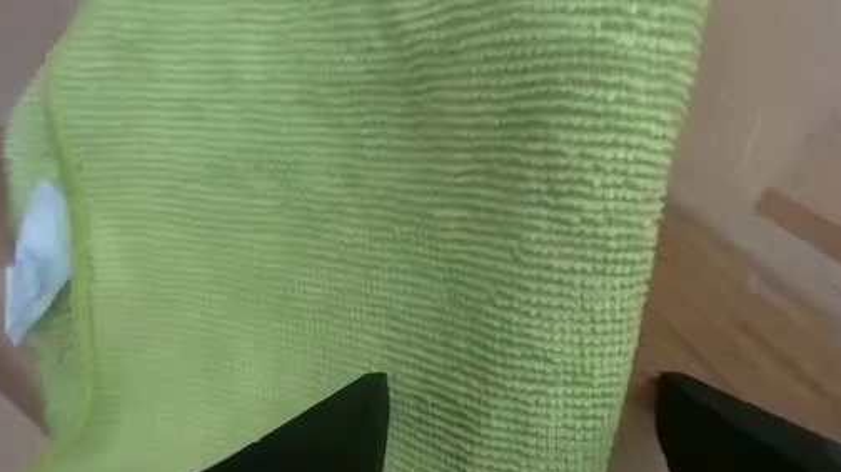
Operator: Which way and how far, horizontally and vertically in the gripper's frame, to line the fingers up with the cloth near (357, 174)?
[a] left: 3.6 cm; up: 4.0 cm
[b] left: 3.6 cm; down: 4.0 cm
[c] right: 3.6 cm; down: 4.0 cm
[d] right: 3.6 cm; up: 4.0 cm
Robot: a
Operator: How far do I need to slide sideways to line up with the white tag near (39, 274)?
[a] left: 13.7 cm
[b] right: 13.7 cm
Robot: a
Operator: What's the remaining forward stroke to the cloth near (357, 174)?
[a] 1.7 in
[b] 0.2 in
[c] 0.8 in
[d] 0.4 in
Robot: c
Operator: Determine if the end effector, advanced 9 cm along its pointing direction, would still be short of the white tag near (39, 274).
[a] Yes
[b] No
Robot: b
